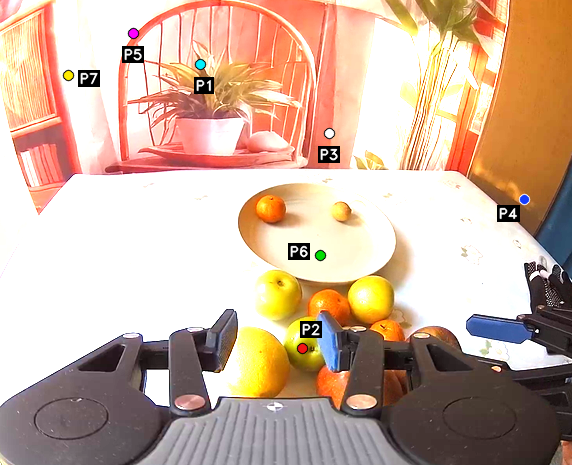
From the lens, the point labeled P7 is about 411 millimetres away.
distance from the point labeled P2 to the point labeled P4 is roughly 863 millimetres
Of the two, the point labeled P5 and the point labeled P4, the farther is the point labeled P4.
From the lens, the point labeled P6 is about 342 millimetres away.
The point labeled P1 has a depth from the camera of 479 millimetres.
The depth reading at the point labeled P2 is 209 millimetres.
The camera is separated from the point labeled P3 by 630 millimetres.
